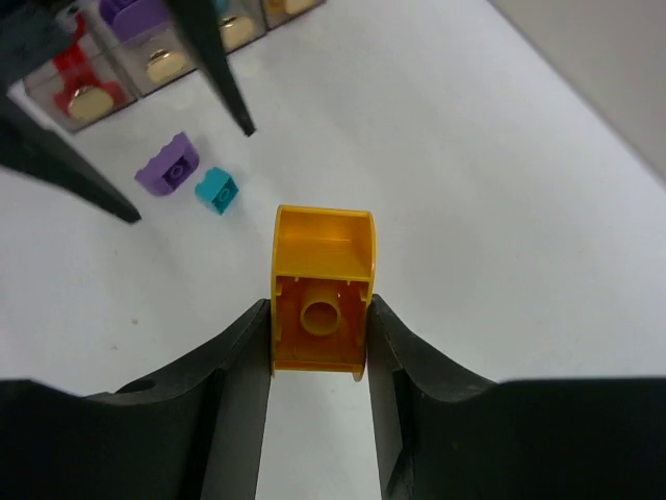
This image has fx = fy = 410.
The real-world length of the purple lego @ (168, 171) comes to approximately 5.9 cm.
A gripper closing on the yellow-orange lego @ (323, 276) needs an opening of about 3.2 cm.
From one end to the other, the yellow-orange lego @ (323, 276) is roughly 5.5 cm.
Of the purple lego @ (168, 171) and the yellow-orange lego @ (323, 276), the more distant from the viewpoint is the purple lego.
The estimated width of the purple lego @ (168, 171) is 3.6 cm.
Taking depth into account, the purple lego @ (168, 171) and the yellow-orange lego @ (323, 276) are 31.3 cm apart.
